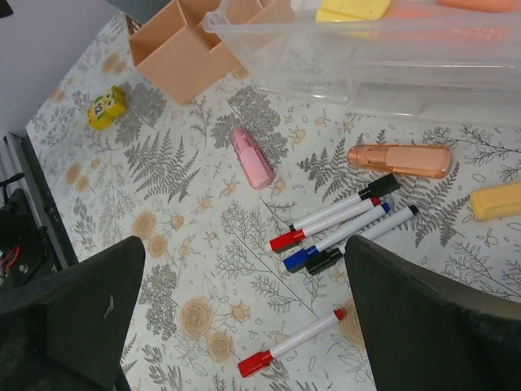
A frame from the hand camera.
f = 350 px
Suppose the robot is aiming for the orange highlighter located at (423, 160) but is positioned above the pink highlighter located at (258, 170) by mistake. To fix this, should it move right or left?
right
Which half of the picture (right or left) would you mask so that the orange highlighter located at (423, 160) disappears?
right
